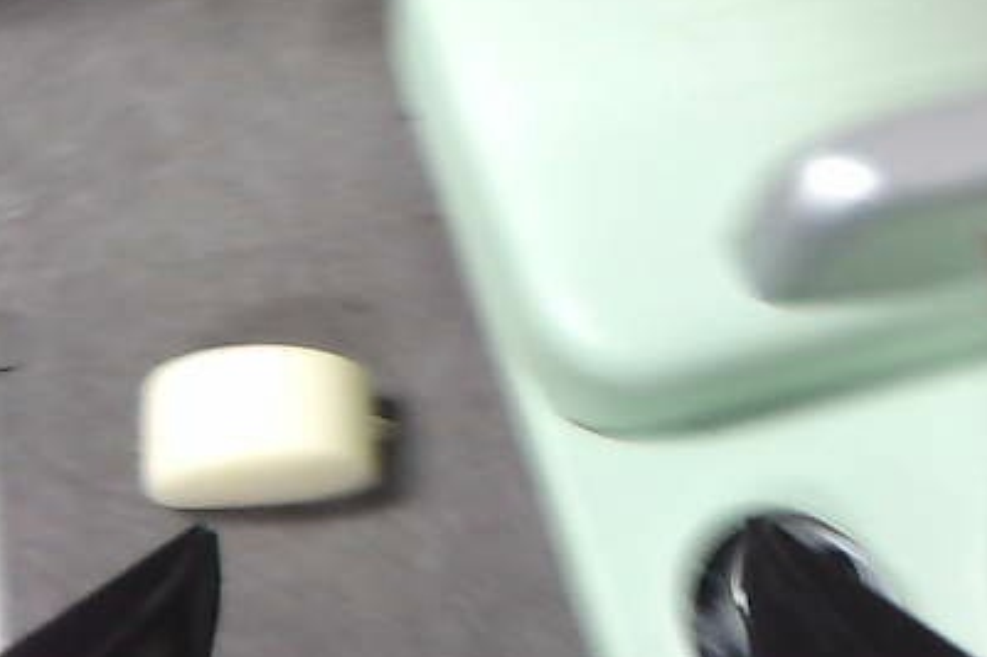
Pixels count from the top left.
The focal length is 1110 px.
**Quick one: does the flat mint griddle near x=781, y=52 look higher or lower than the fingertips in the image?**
The flat mint griddle near x=781, y=52 is higher in the image.

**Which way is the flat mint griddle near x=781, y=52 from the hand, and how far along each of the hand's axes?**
3.2 in right, 1.0 in up and 7.7 in forward, gripper frame.

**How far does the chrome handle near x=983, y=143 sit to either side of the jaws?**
It comes to 4.2 in right.

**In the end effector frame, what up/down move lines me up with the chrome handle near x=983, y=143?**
0.6 in up relative to the gripper axis.

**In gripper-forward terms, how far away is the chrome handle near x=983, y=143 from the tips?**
Roughly 5.1 in ahead of the tips.

